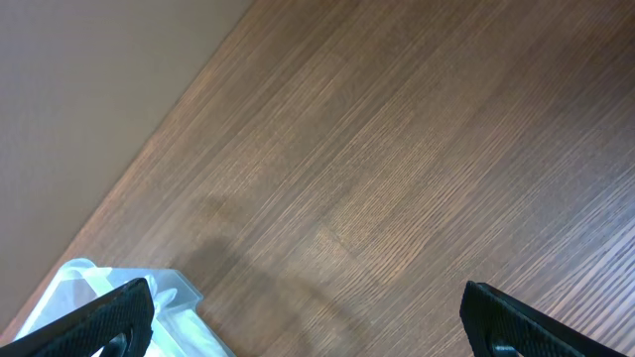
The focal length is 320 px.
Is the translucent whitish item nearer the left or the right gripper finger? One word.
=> Left
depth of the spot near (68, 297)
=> Around 326mm.
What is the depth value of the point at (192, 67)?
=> 459mm from the camera.
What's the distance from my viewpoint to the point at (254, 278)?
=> Roughly 395mm.
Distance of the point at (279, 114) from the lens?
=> 422mm, roughly.
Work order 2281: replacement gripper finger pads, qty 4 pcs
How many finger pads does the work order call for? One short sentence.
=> The work order calls for 4 pcs.
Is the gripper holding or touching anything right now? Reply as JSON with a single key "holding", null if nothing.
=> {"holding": null}
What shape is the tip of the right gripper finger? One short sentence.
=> It tapers to a blunt, rounded end.
